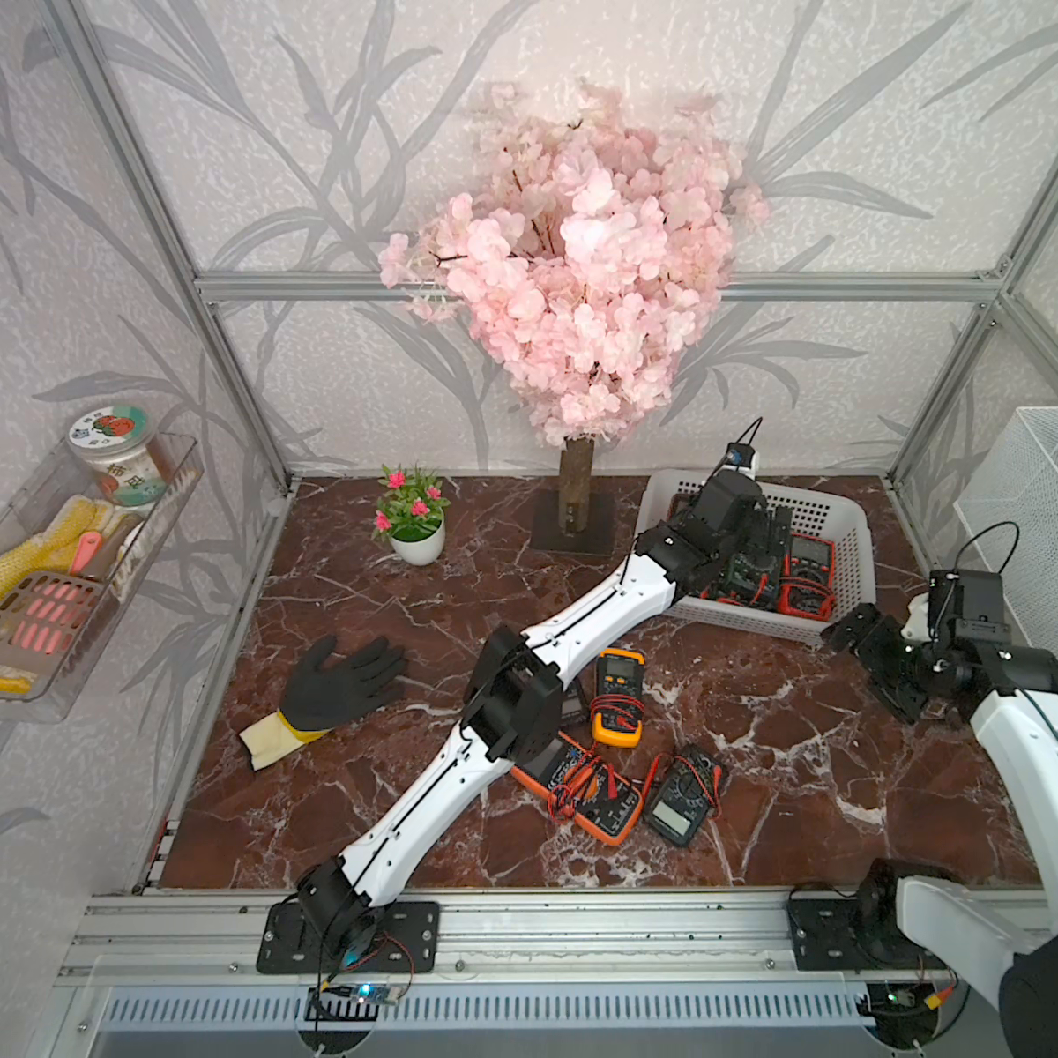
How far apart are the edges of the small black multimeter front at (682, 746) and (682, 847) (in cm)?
11.9
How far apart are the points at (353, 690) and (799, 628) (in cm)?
65.5
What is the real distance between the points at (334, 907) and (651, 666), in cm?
52.0
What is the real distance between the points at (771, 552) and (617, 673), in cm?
27.7
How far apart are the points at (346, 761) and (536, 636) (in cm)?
41.4
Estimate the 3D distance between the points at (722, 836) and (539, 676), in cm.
39.1
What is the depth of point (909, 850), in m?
0.816
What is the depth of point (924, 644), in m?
0.683
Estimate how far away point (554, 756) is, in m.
0.853
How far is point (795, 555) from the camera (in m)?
1.041
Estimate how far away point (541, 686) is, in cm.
61.8
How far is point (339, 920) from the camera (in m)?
0.641
